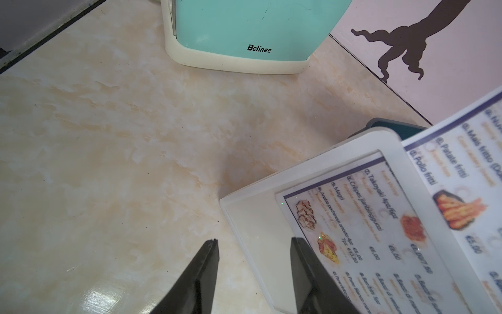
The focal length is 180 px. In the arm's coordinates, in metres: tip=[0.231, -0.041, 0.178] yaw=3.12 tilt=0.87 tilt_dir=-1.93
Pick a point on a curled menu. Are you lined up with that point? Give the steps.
Curled menu: at (353, 214)
Going straight down, the gripper lands at: (208, 231)
Gap right in the image ≈ 0.077 m
Gap up in the image ≈ 0.018 m
Image right, in the arm's axes = (cos(yaw), sin(yaw)) = (cos(3.12), sin(3.12)) = (-1.000, 0.022)
Image up, in the arm's axes = (-sin(yaw), cos(yaw)) = (-0.022, -1.000)
Move = gap right · image right + gap up · image up = 0.077 · (-1.000, 0.022) + 0.018 · (-0.022, -1.000) = (-0.077, -0.016) m
New position = tip + move = (0.231, -0.041) + (-0.077, -0.016) = (0.154, -0.057) m
Length of the move = √((-0.077)² + (-0.016)²) = 0.079 m
Lined up (within 0.02 m)? 0.079 ≥ 0.02, so no
